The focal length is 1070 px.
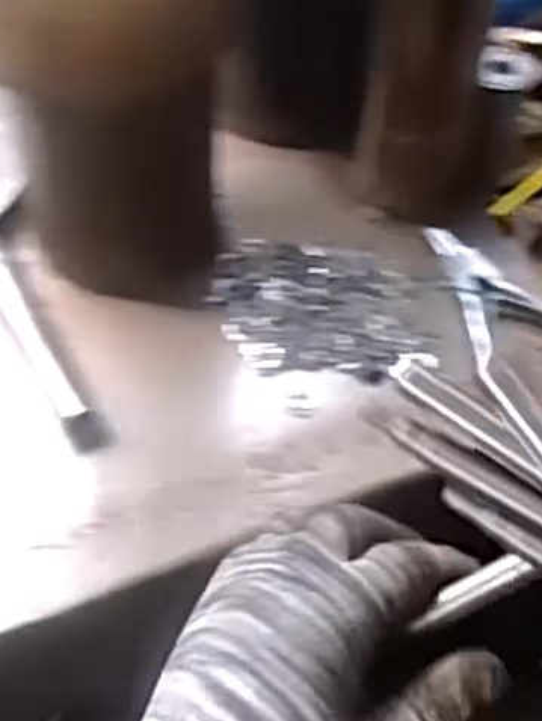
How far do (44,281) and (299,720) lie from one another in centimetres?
34.3

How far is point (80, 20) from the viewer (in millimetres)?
455

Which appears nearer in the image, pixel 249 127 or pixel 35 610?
pixel 35 610

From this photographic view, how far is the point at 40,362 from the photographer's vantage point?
0.57 meters

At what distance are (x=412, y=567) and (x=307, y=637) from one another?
4.7 centimetres

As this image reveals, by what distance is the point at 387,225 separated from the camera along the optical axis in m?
0.66

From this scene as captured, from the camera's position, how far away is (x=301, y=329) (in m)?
0.60

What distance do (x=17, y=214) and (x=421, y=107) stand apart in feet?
0.79

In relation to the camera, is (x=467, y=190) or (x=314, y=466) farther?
(x=467, y=190)

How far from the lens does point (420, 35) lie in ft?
1.85

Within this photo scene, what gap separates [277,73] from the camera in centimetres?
62.4

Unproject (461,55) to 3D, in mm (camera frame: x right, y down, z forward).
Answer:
(102, -166, 587)

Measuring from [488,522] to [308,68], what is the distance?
0.36m

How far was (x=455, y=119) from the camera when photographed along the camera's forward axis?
0.62 meters

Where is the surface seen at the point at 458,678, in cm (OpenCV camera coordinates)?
(6.3, 10.9, 37.6)

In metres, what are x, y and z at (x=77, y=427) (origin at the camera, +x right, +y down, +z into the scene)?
(-0.102, 0.035, 0.556)

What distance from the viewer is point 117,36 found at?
0.46 metres

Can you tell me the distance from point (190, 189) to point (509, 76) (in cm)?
19.4

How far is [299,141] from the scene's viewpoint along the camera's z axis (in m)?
0.65

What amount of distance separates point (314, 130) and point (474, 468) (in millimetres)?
354
